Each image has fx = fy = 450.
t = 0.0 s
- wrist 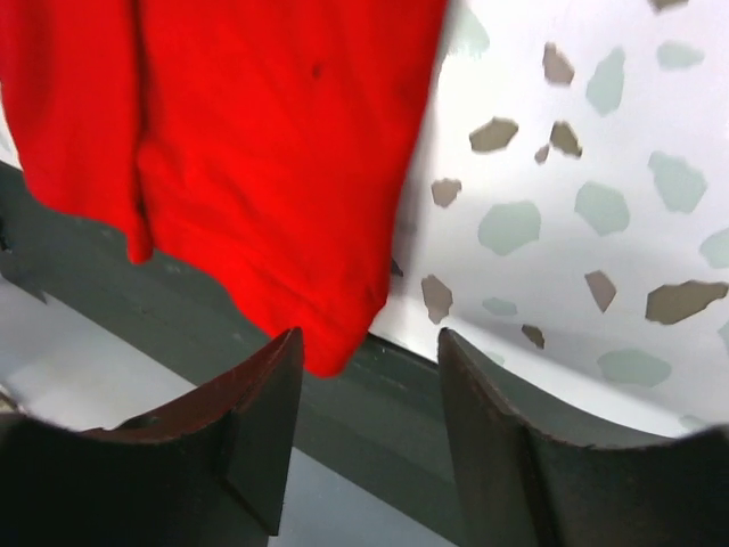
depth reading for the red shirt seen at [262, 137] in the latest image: 15.6 cm
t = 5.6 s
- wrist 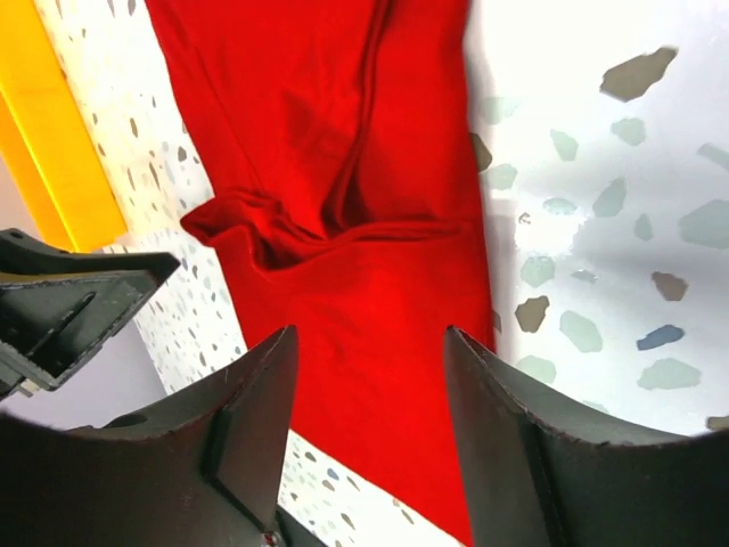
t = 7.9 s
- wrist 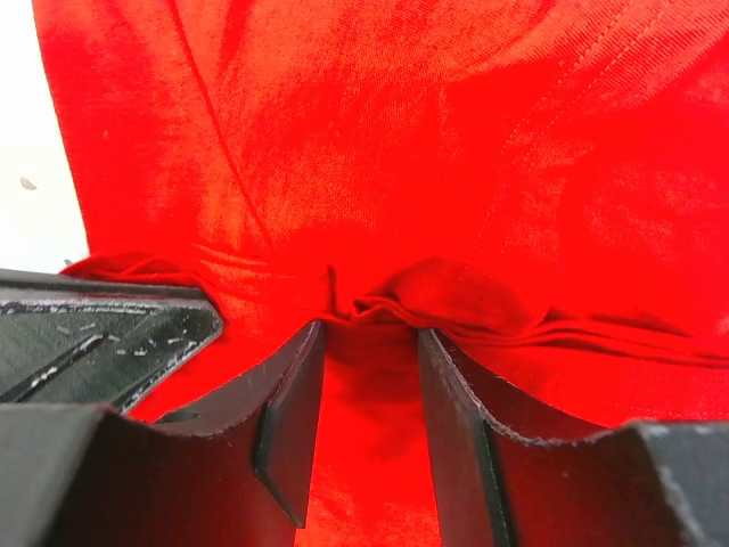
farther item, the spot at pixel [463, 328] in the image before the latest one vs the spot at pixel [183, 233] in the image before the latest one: The spot at pixel [183, 233] in the image before the latest one
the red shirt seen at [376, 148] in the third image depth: 13.0 cm
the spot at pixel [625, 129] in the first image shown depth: 10.6 cm
